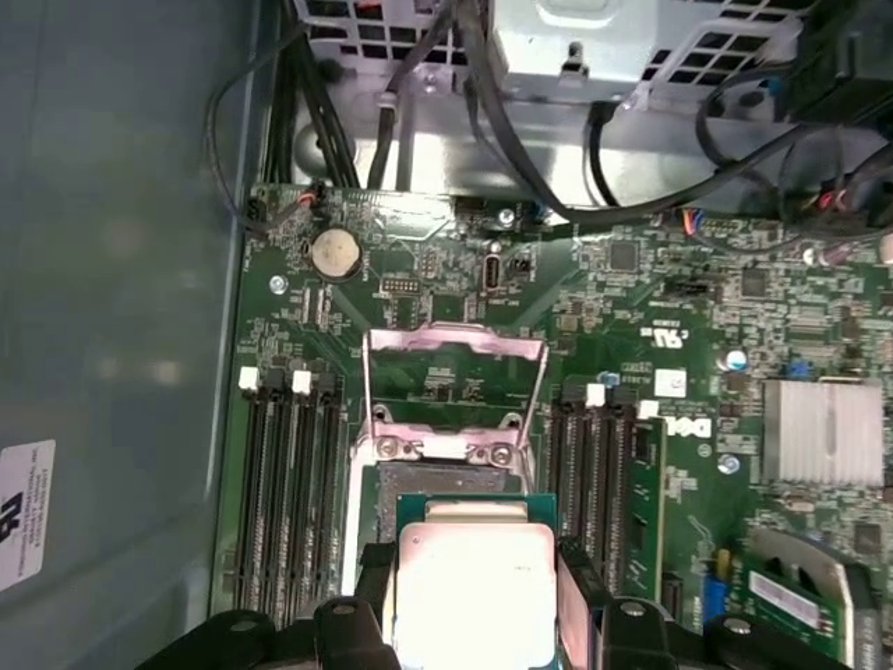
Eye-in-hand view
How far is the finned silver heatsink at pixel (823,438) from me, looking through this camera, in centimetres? 22.2 cm
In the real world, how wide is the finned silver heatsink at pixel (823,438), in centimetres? 4.6 cm
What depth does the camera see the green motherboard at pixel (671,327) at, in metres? 0.237 m
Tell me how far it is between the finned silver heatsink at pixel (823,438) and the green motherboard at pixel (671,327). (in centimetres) 7.4 cm
